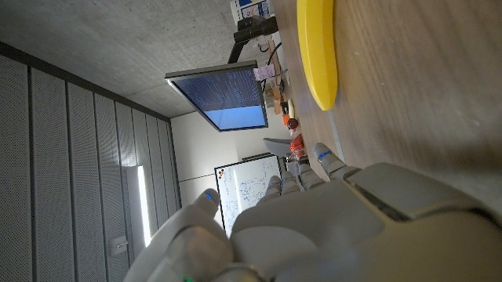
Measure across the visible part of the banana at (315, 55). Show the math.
Real span ~ 3.7 cm
Edge pixels: (301, 56), (335, 54)
Apparent span = sqrt((335 - 301)**2 + (56 - 54)**2) = 34 px
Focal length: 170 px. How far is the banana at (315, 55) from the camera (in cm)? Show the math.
Depth = focal length * real span / apparent span = 170 * 3.7 / 34 = 18.5 cm
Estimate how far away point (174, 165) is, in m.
2.38
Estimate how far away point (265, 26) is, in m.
0.62
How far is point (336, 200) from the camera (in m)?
0.07
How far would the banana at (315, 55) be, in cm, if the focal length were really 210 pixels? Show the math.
Depth = focal length * real span / apparent span = 210 * 3.7 / 34 = 22.9 cm
